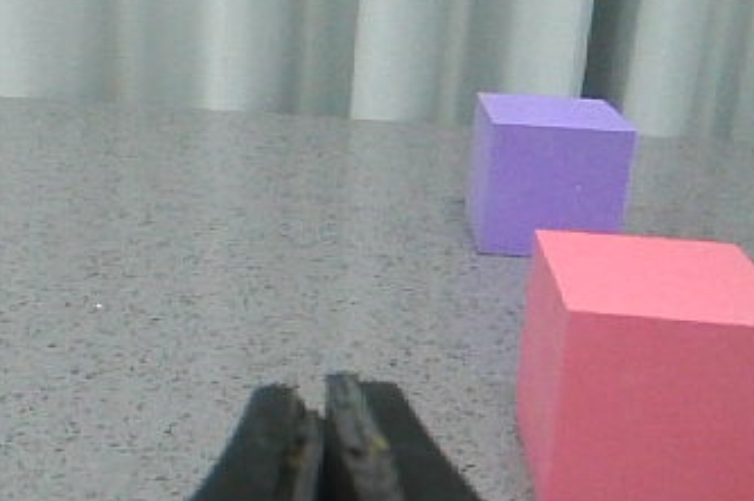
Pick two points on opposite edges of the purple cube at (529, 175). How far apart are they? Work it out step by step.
True span ~ 6.9 cm
Edges: (469, 171), (627, 182)
Span in the image = sqrt((627 - 469)**2 + (182 - 171)**2) = 158 px
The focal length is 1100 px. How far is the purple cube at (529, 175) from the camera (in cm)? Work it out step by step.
Depth = focal length * true span / span in the image = 1100 * 6.9 / 158 = 48.0 cm
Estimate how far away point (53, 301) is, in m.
0.41
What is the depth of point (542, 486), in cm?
30.1
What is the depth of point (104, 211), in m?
0.51
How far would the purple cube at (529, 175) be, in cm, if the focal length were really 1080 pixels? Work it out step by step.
Depth = focal length * true span / span in the image = 1080 * 6.9 / 158 = 47.2 cm
